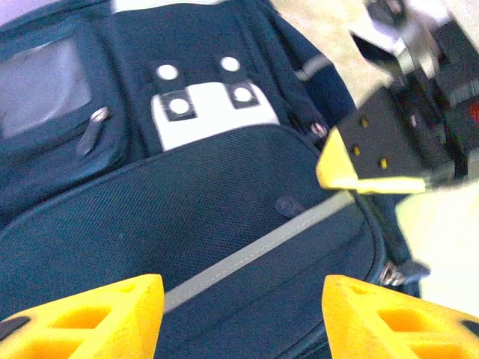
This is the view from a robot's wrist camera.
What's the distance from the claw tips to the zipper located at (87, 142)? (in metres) 0.187 m.
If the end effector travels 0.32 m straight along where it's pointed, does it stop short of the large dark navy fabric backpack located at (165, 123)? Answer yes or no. No.
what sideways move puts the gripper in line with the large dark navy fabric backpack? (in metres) 0.063 m left.
